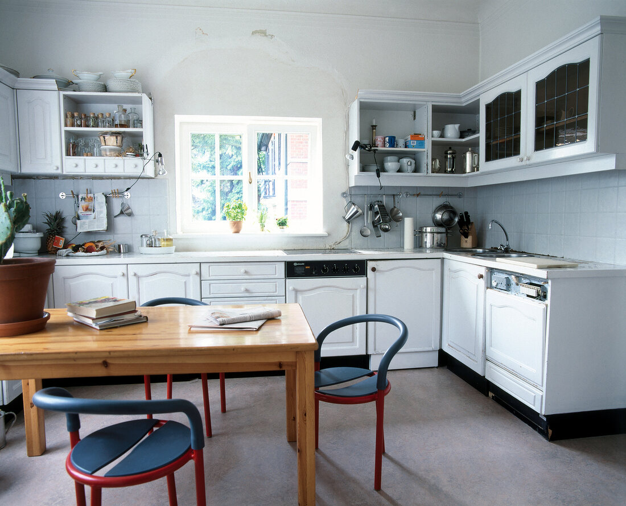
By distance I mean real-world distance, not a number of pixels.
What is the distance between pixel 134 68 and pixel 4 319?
2623mm

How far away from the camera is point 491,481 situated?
1.87 metres

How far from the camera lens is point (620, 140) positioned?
216 centimetres

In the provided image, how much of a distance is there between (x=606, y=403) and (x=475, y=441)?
2.40ft

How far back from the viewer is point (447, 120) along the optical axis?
3.78m

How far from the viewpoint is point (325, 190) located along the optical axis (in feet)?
12.1

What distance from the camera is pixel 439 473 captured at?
1933mm

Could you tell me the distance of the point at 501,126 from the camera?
9.57 ft

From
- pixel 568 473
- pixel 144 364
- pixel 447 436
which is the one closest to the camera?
pixel 144 364

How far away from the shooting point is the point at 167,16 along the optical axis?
341 cm

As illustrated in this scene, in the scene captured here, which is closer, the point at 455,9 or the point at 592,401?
the point at 592,401

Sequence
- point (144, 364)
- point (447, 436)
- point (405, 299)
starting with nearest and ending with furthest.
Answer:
1. point (144, 364)
2. point (447, 436)
3. point (405, 299)

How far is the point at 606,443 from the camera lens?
218 centimetres

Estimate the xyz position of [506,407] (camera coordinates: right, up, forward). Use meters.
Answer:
(1.19, -0.95, 2.58)

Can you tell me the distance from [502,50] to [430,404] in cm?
289

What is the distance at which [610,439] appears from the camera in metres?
2.22

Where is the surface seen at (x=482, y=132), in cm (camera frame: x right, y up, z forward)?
(128, 91, 317)

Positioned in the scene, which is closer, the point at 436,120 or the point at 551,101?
the point at 551,101

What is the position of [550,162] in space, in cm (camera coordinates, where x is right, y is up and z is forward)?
(143, 55, 253)

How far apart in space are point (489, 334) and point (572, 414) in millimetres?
613

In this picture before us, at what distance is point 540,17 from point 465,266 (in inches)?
73.9

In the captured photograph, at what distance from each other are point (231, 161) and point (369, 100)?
1.30 meters

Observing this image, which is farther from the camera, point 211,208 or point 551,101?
point 211,208
